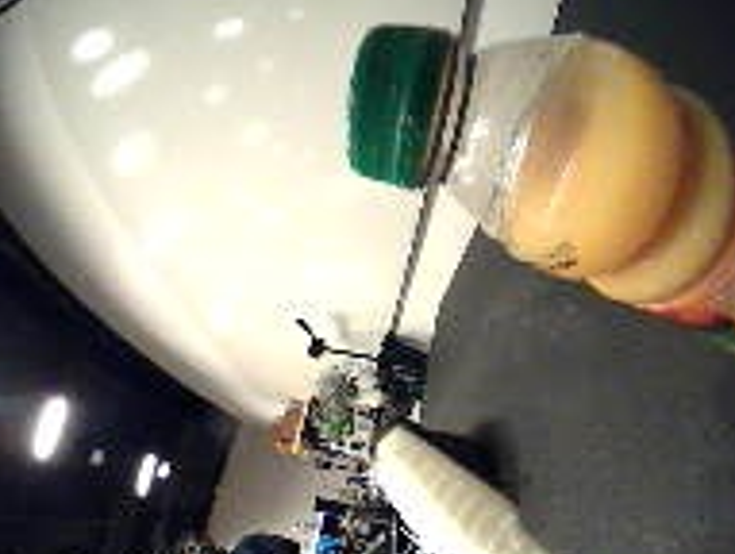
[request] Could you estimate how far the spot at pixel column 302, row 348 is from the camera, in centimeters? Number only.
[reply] 170.6
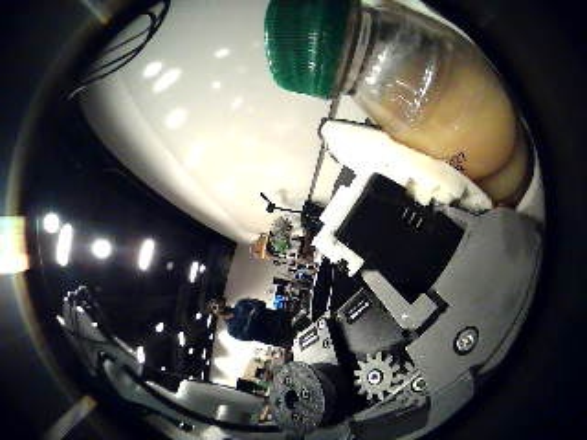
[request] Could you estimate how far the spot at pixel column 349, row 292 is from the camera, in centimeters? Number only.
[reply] 26.0
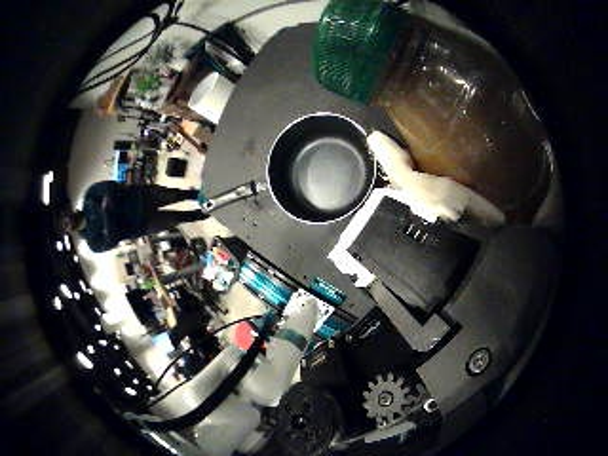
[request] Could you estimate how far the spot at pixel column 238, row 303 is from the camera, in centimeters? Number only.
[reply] 177.5
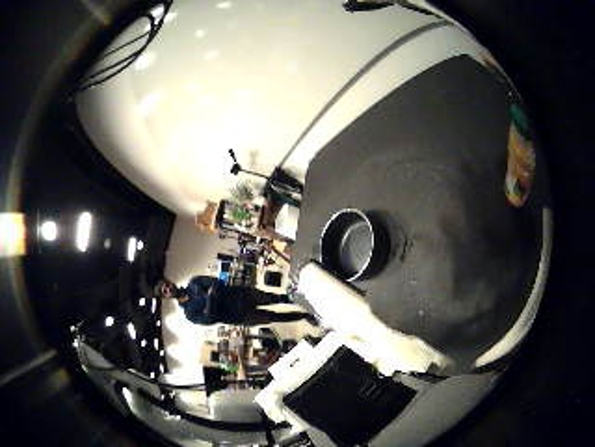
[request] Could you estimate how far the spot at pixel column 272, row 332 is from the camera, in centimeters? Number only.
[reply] 244.4
